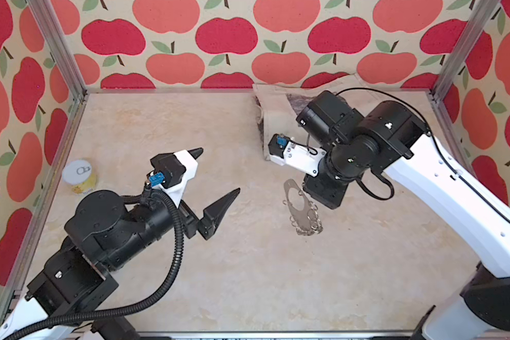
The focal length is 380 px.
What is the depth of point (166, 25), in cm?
110.4
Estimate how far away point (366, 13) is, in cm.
107.5
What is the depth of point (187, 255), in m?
0.896
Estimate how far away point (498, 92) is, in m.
0.988
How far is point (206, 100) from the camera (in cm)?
122.3
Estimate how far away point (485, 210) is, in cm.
43.2
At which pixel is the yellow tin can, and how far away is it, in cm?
(78, 174), 97.2 cm
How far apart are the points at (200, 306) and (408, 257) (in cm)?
49.4
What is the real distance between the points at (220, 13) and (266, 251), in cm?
65.6
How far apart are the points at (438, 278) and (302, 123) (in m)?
0.577
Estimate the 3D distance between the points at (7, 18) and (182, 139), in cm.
53.9
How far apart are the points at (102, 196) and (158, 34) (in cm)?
76.0
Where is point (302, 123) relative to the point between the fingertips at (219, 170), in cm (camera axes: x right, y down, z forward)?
12.8, -7.5, -3.4
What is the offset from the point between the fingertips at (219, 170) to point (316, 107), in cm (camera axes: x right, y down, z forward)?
14.3, -9.8, -6.1
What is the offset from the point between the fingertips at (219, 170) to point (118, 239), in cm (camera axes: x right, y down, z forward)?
-11.8, 7.0, -13.6
